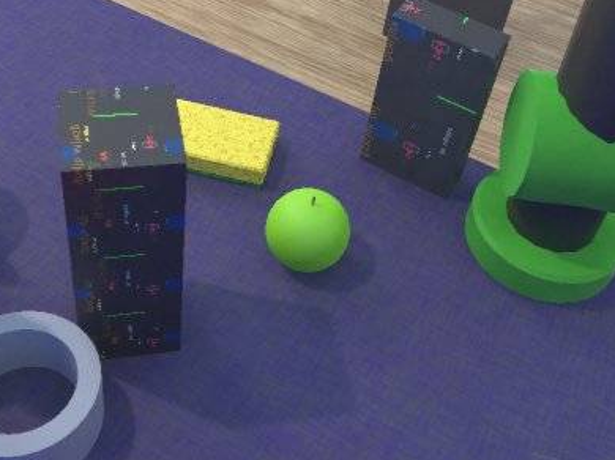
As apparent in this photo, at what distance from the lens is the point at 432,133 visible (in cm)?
75.1

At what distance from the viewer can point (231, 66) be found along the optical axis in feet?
2.88

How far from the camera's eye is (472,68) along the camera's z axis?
68.7 cm

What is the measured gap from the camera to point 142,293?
1.971 feet

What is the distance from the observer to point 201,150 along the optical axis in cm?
76.4

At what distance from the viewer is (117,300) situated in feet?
1.97

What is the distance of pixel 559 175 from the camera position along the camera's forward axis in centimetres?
64.5

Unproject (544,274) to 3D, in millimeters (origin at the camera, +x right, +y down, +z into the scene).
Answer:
(188, 35, 712)

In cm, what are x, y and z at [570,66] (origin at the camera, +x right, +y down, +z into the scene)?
(18.7, -11.6, 62.6)

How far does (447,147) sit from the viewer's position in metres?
0.75

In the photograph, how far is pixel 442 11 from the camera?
701mm
